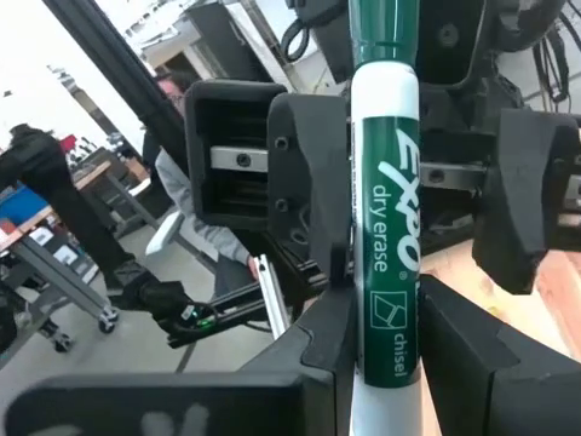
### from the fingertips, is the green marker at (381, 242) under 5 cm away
Yes

